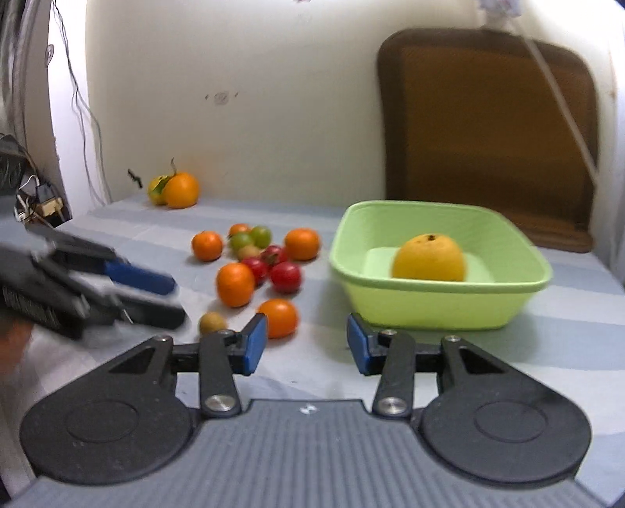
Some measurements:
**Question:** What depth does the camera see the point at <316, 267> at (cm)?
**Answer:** About 32 centimetres

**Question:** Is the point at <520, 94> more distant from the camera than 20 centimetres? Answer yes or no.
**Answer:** Yes

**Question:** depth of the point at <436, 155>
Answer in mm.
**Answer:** About 393 millimetres

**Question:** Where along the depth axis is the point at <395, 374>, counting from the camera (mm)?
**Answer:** About 71 millimetres

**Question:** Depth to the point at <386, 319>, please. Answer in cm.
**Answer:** About 21 centimetres

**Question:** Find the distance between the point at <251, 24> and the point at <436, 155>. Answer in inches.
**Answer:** About 16 inches

